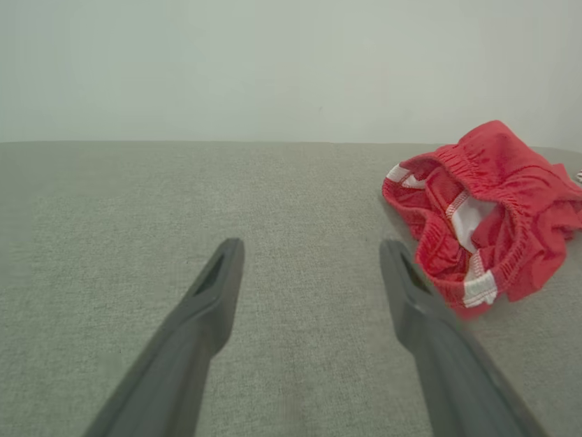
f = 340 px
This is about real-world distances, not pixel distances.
<question>Please give distance of the spot at pixel (142, 73) from the spot at pixel (145, 310). A rough figure will do. Tell me briefly.</question>
<answer>It comes to 46 centimetres.</answer>
<question>Is the spot at pixel (145, 310) nearer than 10 centimetres to the camera or not? Reply YES or NO.</question>
<answer>NO</answer>
<question>In this picture, how far from the camera is the spot at pixel (348, 47)? A rough figure will do. Tell me briefly.</question>
<answer>Roughly 59 centimetres from the viewpoint.</answer>
<question>What's the camera's distance to the spot at pixel (144, 315)? A rough figure will do. Tell me briefly.</question>
<answer>Depth: 20 centimetres.</answer>
<question>the depth at the spot at pixel (292, 426)? A rough figure will do. Tell me briefly.</question>
<answer>I'd say 16 centimetres.</answer>
<question>Give me the depth of the spot at pixel (64, 210). A rough figure will do. Tell me briefly.</question>
<answer>That's 27 centimetres.</answer>
<question>how far away is the spot at pixel (348, 47) from the spot at pixel (292, 426)
A rough figure will do. Tell me briefly.</question>
<answer>approx 59 centimetres</answer>
<question>i need the depth for the spot at pixel (204, 240)
A rough figure will do. Tell me briefly.</question>
<answer>Depth: 25 centimetres.</answer>
